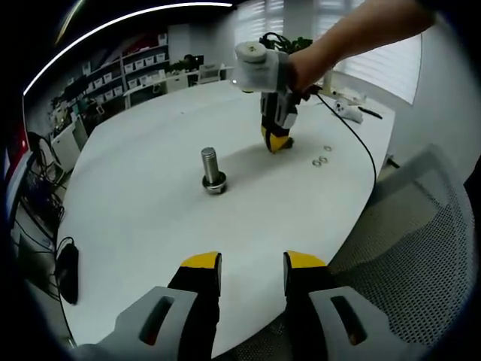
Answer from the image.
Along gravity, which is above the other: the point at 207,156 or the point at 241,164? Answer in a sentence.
The point at 207,156 is higher.
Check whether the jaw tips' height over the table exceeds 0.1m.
No
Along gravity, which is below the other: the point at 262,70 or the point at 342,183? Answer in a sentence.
The point at 342,183 is lower.
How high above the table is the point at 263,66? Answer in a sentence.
It's 0.170m up.
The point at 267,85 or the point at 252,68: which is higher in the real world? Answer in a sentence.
The point at 252,68 is higher.
